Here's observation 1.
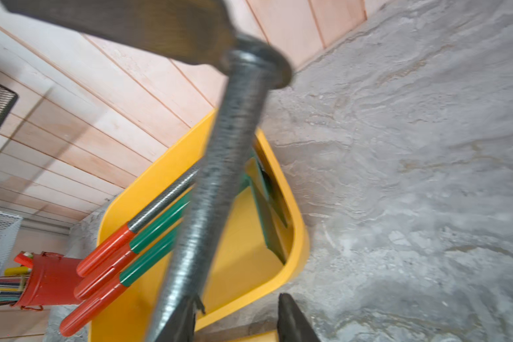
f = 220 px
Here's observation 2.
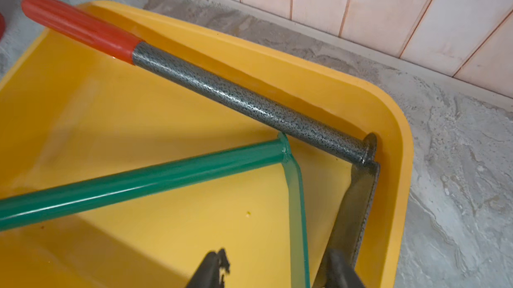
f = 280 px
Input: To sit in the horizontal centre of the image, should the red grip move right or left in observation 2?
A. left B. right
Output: B. right
